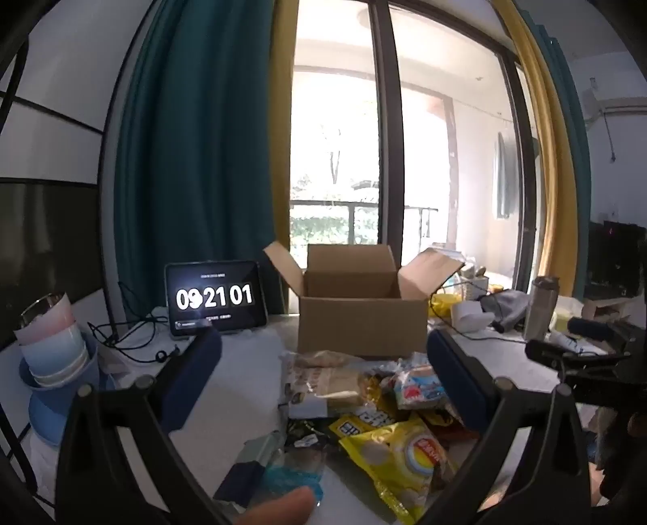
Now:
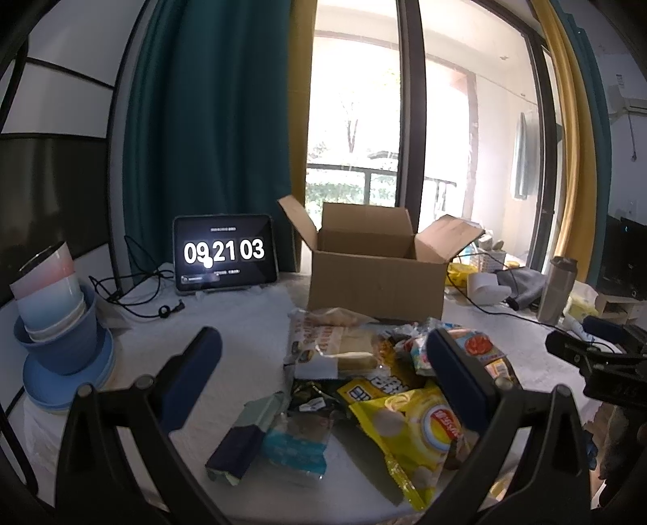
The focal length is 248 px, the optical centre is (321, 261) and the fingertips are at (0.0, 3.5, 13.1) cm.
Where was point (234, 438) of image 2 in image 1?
[237, 473]
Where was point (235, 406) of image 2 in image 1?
[235, 445]
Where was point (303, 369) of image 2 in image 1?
[296, 410]
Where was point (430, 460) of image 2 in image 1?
[415, 483]
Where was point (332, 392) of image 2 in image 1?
[323, 429]
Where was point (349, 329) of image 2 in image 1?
[336, 369]
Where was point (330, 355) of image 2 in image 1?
[320, 396]
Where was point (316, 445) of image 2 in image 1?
[311, 475]
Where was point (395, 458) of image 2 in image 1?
[384, 483]
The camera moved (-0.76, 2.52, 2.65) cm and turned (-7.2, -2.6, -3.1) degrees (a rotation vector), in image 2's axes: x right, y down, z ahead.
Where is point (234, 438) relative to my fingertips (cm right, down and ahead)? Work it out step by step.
In image 1: (237, 473)
Lens distortion: too large to triangulate
Estimated depth ≈ 17.9 cm
Right of the camera ≈ -8.2 cm
Down from the camera ≈ 16.8 cm
Offset = (right, down, depth) − fingertips = (-8.2, 16.8, 17.9) − (0.0, 3.5, 13.1) = (-8.2, 13.3, 4.8) cm
Between the fingers? no
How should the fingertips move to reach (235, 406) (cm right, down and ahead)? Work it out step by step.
In image 1: (235, 445)
Lens distortion: too large to triangulate
Estimated depth ≈ 25.4 cm
Right of the camera ≈ -10.7 cm
Down from the camera ≈ 17.9 cm
Offset = (right, down, depth) − fingertips = (-10.7, 17.9, 25.4) − (0.0, 3.5, 13.1) = (-10.7, 14.4, 12.3) cm
Between the fingers? no
